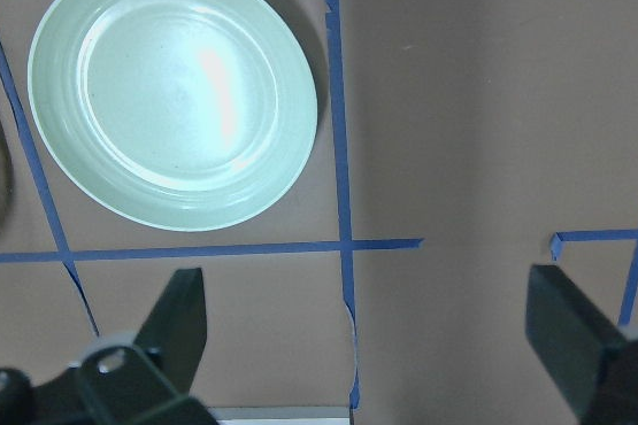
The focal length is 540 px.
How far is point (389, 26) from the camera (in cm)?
36.1
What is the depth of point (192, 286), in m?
0.132
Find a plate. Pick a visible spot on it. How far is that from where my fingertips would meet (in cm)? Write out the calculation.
Where the fingertips would meet: pixel (364, 278), depth ~ 15.9 cm
Plate: pixel (173, 98), depth ~ 38.1 cm
Forward = object depth - fingertip depth = 38.1 - 15.9 = 22.2 cm
Right of the fingertips ~ -12.0 cm
Down from the fingertips ~ -7.4 cm
Distance = sqrt(forward**2 + right**2 + down**2) = sqrt(22.2**2 + (-12.0)**2 + (-7.4)**2) = 26.3 cm
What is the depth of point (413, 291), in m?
0.456
